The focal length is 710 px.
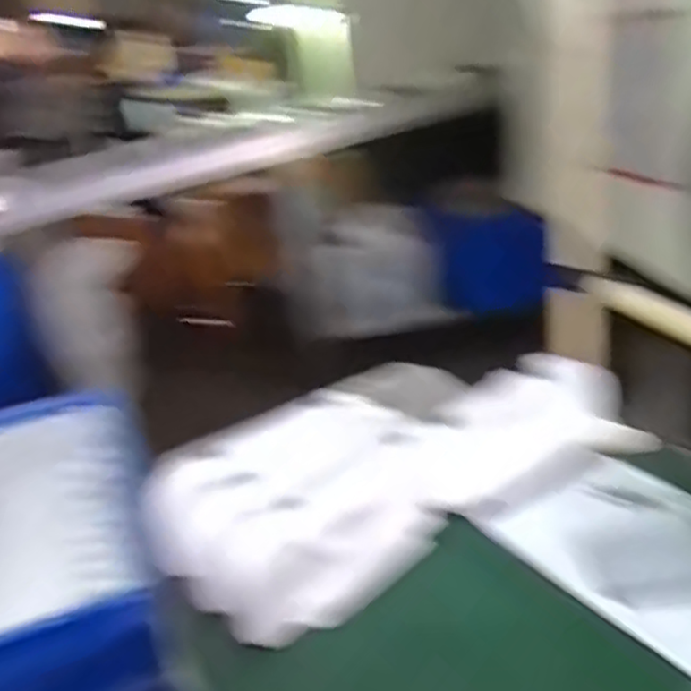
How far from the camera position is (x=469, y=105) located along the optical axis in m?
2.63

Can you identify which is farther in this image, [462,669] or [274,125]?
[274,125]

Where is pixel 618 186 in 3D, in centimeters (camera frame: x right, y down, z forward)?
(32.4, -18.9, 84.5)

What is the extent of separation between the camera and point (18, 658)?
0.77m

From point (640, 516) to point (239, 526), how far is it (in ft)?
1.38

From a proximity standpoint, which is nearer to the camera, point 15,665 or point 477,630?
point 477,630

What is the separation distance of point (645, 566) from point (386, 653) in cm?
26.9

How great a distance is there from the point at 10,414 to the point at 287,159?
1832 millimetres

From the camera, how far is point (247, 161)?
2811mm

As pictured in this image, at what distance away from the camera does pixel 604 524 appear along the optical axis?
0.75 metres

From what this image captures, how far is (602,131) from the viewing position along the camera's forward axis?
880 mm

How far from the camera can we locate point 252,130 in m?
2.73

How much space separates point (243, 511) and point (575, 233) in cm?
54.2

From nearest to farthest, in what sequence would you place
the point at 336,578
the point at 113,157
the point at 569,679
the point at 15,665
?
the point at 569,679
the point at 336,578
the point at 15,665
the point at 113,157

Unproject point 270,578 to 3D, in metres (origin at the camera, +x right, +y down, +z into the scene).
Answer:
(-0.066, 0.207, 0.630)

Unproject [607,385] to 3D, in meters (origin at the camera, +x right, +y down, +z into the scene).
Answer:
(0.340, 0.052, 0.924)

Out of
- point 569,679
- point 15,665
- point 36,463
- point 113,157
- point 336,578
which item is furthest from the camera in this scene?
point 113,157

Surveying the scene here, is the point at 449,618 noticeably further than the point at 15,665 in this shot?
No

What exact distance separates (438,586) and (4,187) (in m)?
2.44

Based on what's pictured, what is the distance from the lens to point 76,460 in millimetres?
1133

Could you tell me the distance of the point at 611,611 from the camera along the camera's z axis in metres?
0.67

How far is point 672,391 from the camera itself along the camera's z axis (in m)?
1.93

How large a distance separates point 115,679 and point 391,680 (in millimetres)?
364
